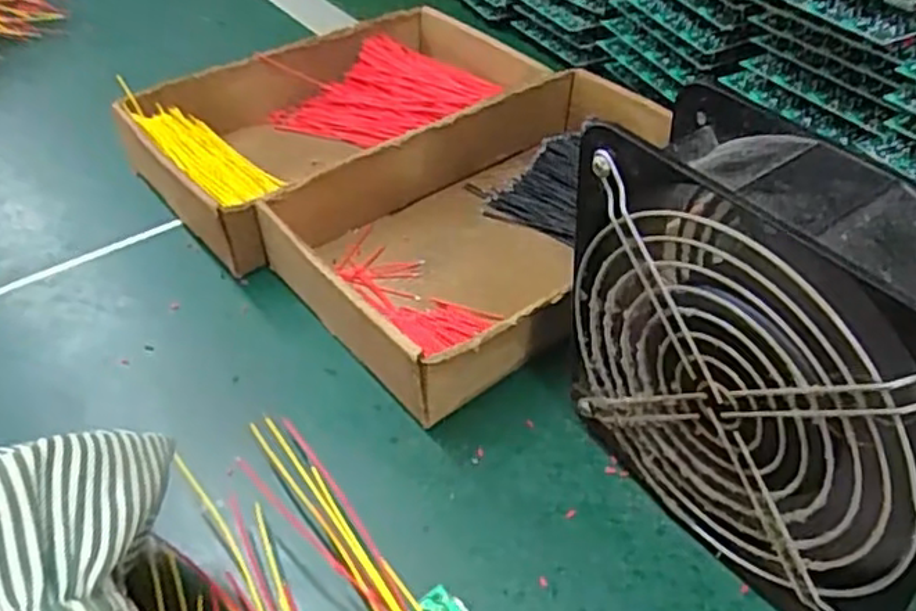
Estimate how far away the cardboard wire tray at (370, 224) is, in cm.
47.2
